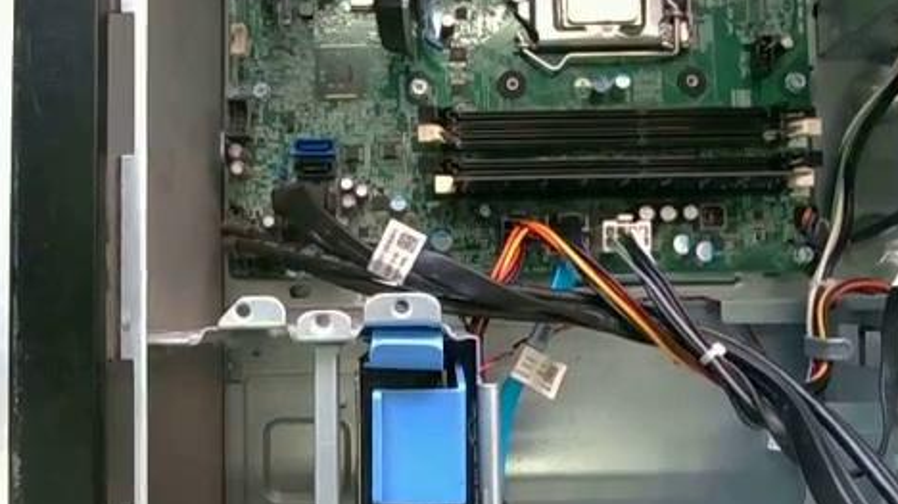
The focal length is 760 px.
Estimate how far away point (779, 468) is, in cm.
32.4
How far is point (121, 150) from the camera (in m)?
0.163
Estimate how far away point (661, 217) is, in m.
0.306
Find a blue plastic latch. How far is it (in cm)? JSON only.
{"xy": [419, 447], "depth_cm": 17.1}
